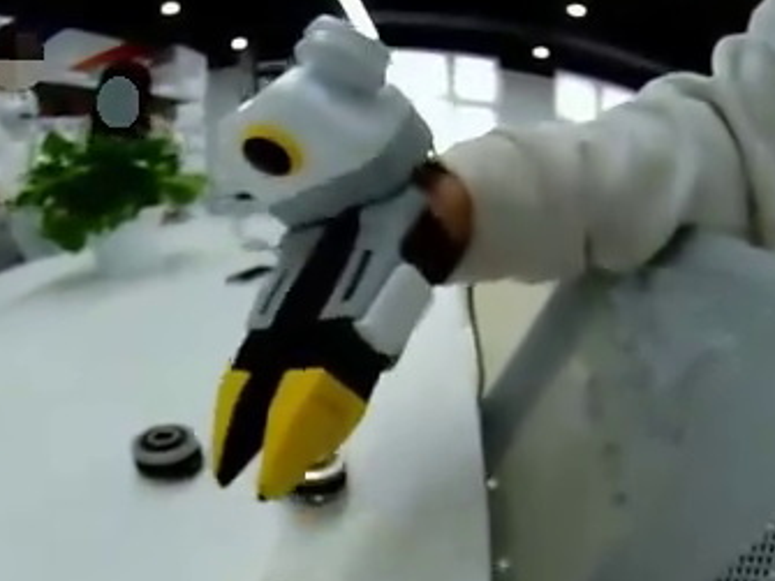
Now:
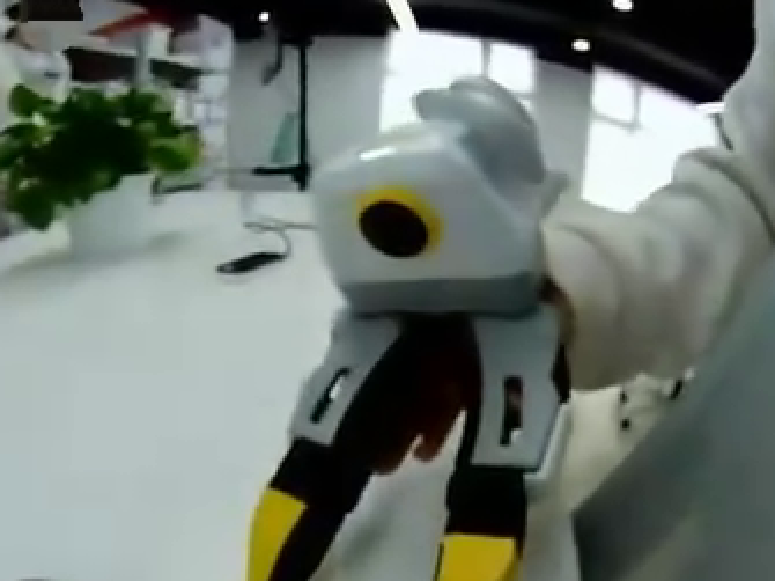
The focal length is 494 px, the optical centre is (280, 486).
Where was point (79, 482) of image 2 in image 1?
[169, 396]
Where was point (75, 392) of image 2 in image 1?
[146, 356]
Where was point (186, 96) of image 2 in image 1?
[168, 126]
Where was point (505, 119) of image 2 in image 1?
moved
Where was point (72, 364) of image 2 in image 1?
[136, 343]
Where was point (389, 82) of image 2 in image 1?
hidden
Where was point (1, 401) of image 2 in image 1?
[90, 364]
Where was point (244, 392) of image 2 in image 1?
hidden
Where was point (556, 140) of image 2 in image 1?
hidden
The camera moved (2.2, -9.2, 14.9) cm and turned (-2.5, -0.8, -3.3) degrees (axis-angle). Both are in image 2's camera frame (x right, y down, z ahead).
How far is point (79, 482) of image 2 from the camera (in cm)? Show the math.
In image 1: (169, 396)
Lens distortion: too large to triangulate
Estimated depth ~ 23.4 cm
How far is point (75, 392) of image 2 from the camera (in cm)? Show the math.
In image 1: (146, 356)
Lens distortion: too large to triangulate
Estimated depth ~ 31.2 cm
